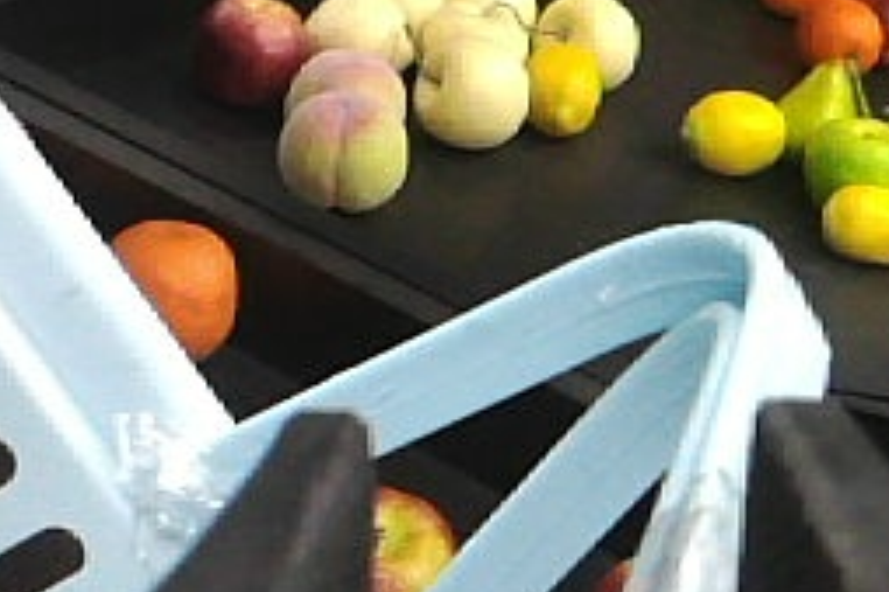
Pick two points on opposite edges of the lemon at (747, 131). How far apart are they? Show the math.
True span ~ 7.6 cm
Edges: (684, 131), (785, 131)
Span in pixels = 785 - 684 = 101 px
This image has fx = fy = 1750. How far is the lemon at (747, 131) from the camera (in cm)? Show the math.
Distance = focal length * true span / span in pixels = 1750 * 7.6 / 101 = 131.7 cm
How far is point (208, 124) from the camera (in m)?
1.18
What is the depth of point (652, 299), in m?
0.23
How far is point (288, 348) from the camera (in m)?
0.93
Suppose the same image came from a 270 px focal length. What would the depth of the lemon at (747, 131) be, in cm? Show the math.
Distance = focal length * true span / span in pixels = 270 * 7.6 / 101 = 20.3 cm
